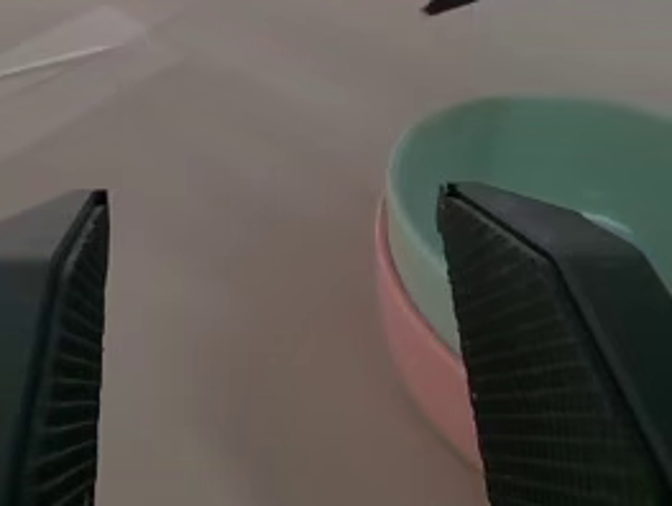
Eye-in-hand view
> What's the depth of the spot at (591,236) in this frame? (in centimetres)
8.5
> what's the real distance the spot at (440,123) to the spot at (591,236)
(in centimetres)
22.0
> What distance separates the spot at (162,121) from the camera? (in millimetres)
385
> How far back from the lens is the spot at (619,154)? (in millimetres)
328
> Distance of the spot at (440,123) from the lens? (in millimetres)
301
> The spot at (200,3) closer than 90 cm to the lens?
yep
